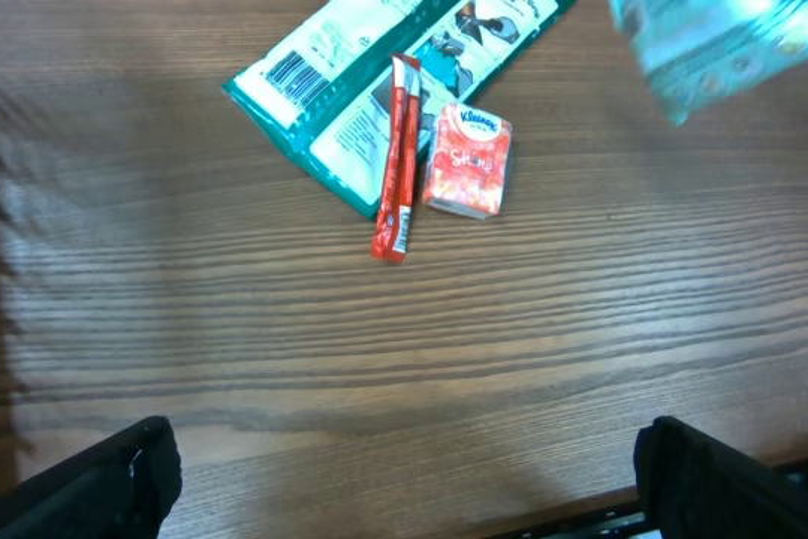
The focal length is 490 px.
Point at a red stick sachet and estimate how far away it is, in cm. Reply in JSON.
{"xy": [391, 232], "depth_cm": 33.9}
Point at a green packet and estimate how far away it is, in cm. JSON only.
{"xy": [311, 92], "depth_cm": 34.5}
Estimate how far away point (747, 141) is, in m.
0.428
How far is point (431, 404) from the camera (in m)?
0.345
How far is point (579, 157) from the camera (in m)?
0.395
